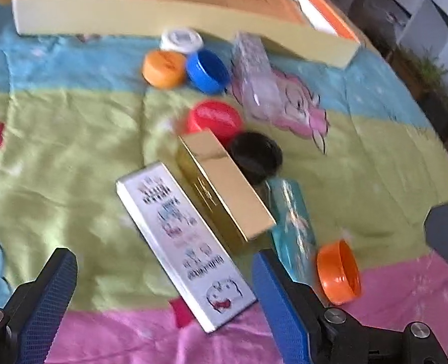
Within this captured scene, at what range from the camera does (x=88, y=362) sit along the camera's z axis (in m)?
0.10

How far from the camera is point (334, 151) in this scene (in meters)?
0.20

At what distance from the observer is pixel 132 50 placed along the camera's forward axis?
0.20 meters

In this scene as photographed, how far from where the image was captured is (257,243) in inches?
5.88

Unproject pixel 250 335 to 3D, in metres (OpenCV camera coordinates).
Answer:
(0.014, 0.066, 0.124)

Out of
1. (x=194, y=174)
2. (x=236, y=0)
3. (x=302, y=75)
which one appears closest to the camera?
(x=194, y=174)

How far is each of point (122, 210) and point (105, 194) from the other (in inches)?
0.45

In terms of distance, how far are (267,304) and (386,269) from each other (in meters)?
0.10

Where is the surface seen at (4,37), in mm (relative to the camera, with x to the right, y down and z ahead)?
(-160, -109, 172)

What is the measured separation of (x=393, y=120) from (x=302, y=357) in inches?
10.19

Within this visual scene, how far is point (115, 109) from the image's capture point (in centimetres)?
16.7

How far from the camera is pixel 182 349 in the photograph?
113 mm

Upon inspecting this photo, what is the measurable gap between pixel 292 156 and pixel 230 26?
0.377ft

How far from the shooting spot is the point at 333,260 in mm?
134

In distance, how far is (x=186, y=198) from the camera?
5.48 inches

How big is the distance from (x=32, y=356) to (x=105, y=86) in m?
0.16

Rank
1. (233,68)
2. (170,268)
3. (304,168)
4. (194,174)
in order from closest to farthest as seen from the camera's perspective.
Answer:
(170,268)
(194,174)
(304,168)
(233,68)

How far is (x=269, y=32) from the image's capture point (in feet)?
0.76

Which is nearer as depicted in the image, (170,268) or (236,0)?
(170,268)

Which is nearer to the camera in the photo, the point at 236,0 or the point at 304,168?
the point at 304,168

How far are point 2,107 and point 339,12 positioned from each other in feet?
1.47

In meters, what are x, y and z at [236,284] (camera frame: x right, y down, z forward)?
(0.006, 0.043, 0.126)
